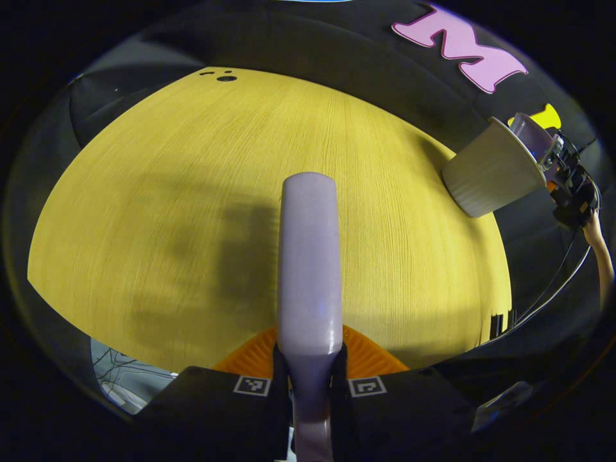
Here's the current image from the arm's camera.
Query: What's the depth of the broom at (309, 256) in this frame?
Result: Roughly 11.0 centimeters from the viewpoint.
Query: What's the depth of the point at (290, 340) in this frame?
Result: Roughly 9.2 centimeters from the viewpoint.
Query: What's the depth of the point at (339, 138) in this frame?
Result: Roughly 32.7 centimeters from the viewpoint.
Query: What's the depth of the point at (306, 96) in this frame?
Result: Roughly 37.2 centimeters from the viewpoint.
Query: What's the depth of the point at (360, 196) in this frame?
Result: Roughly 27.9 centimeters from the viewpoint.
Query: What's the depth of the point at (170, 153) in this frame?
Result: Roughly 20.9 centimeters from the viewpoint.
